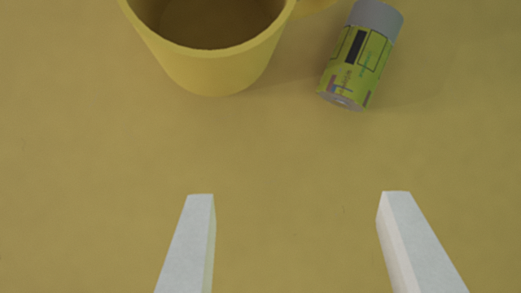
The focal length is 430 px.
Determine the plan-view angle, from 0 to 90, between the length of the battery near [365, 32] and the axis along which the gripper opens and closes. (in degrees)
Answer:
66
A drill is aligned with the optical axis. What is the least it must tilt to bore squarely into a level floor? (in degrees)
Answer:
5
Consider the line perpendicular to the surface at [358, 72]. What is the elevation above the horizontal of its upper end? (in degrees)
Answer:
90
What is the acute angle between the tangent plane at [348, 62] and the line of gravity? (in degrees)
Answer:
61
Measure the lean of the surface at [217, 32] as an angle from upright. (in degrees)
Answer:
90
